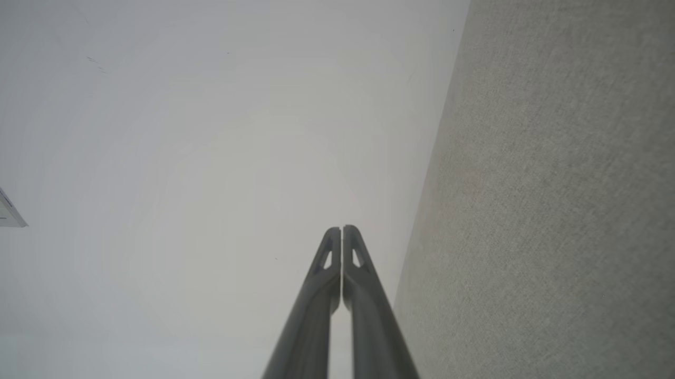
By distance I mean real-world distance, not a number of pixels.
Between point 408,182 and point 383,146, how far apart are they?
0.344ft

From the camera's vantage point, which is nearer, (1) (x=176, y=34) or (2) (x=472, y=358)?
(2) (x=472, y=358)

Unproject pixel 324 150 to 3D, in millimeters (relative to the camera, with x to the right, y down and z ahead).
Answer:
(-26, -77, 531)

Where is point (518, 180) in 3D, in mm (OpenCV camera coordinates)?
(135, -5, 192)

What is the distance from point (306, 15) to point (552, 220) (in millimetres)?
458

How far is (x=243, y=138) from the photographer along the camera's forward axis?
510 mm

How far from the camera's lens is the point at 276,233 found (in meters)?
0.605

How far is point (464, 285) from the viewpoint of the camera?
0.260 metres

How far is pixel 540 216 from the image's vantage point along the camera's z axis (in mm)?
170

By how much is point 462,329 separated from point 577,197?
18.0cm

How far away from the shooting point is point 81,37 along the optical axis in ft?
1.358

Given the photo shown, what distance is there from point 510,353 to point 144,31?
0.639 m

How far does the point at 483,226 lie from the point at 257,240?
50.2 centimetres

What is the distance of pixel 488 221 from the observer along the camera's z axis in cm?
22.8

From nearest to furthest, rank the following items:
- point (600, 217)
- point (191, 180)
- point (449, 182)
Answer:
point (600, 217) < point (449, 182) < point (191, 180)

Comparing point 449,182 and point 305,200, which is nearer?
point 449,182

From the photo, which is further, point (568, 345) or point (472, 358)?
point (472, 358)

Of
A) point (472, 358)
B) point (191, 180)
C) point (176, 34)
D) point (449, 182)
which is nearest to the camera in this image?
point (472, 358)

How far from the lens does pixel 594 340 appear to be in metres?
0.131

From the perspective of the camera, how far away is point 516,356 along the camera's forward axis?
18.6 cm

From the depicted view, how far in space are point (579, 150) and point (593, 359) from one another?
11.4cm

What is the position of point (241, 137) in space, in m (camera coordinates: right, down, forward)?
(-0.187, -0.098, 0.509)

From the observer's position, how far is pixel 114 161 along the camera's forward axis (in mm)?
503
